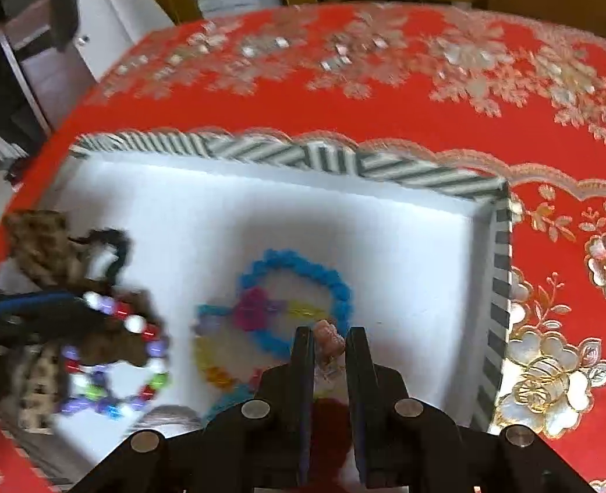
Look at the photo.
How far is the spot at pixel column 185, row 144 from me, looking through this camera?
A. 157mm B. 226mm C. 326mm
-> B.
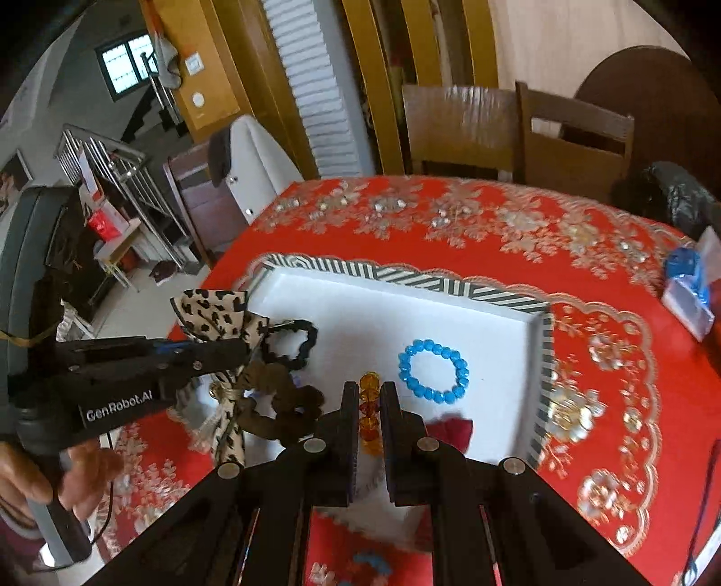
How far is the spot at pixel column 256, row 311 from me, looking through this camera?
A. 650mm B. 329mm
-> B.
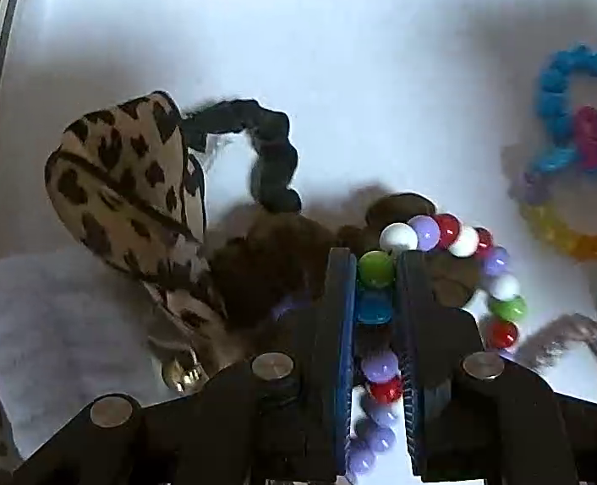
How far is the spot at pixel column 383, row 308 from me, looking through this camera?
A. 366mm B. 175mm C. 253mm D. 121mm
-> D.
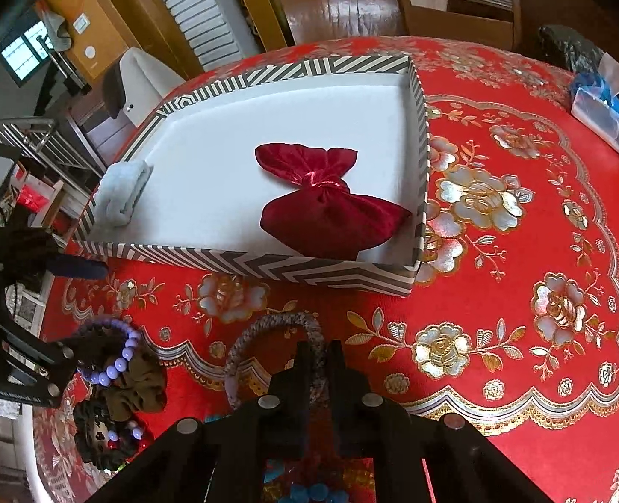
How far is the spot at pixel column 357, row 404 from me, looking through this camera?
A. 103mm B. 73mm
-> B.
